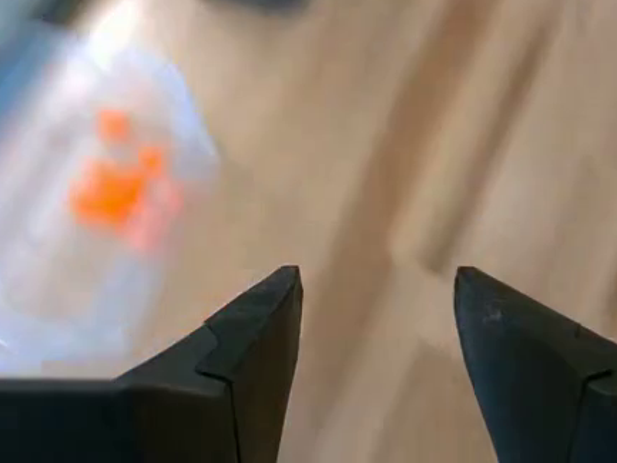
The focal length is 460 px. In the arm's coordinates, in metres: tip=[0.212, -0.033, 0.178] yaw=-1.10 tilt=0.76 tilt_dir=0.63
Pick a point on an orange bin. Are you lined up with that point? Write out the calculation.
Orange bin: pixel (96, 207)
Going straight down, the gripper lands at: (405, 360)
Error right in the image: about -0.232 m
Error up in the image: about 0.117 m
Image right, in the arm's axes = (cos(yaw), sin(yaw)) = (cos(-1.10), sin(-1.10)) = (0.454, -0.891)
Image up, in the arm's axes = (-sin(yaw), cos(yaw)) = (0.891, 0.454)
Move = error right * image right + error up * image up = -0.232 * (0.454, -0.891) + 0.117 * (0.891, 0.454) = (-0.001, 0.260) m
New position = tip + move = (0.212, -0.033) + (-0.001, 0.260) = (0.211, 0.227) m
Length of the move = sqrt((-0.001)^2 + 0.260^2) = 0.260 m
Lined up (within 0.02 m)? 0.260 >= 0.02, so no
